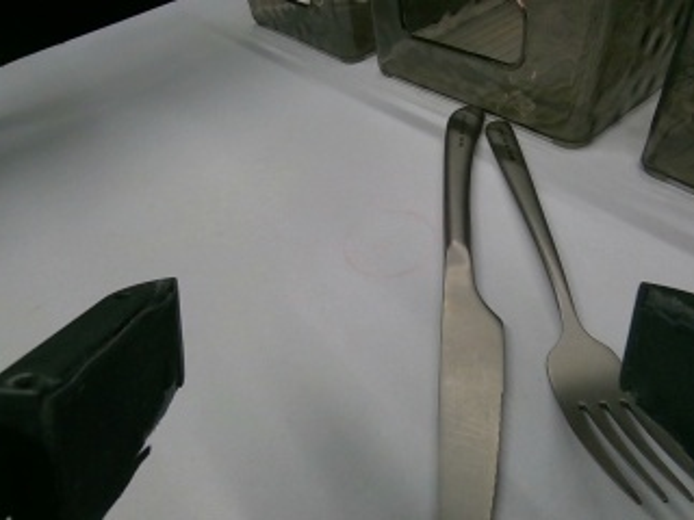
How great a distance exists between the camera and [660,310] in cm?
7.4

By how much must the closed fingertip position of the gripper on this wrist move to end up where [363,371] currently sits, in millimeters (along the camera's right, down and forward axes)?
(-5, 32, 49)

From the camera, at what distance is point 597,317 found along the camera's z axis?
0.516 ft

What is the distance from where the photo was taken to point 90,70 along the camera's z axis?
1.356ft

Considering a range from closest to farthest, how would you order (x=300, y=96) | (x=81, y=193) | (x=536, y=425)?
1. (x=536, y=425)
2. (x=81, y=193)
3. (x=300, y=96)

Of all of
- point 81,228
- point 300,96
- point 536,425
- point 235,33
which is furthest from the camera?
point 235,33

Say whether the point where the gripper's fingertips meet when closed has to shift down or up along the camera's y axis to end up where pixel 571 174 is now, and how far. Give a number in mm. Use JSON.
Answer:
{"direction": "up", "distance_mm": 45}

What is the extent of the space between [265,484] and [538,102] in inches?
7.76

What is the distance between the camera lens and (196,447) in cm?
15.4

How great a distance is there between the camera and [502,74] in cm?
22.7

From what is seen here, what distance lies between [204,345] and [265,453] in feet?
0.174

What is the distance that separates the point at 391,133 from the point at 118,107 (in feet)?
0.723

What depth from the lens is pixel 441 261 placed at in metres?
0.188

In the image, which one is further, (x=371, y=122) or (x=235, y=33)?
(x=235, y=33)

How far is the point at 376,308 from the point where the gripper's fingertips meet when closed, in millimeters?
67

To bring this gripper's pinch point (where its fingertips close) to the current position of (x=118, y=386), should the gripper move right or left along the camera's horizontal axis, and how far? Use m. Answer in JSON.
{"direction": "left", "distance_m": 0.044}

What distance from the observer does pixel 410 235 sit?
0.201 m

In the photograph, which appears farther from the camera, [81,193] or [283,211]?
[81,193]

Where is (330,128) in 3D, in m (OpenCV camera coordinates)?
(-0.009, -0.076, 0.272)

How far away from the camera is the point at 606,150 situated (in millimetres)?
214

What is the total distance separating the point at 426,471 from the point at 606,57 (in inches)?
6.93

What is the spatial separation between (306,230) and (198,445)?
0.331 feet

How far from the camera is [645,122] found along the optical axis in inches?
8.74

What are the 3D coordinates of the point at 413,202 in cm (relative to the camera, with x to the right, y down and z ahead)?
(3.0, -2.6, 21.5)

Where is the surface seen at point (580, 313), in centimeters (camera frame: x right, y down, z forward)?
(8.0, 1.8, 16.0)

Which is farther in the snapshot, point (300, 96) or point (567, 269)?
point (300, 96)

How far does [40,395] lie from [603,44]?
0.217 meters
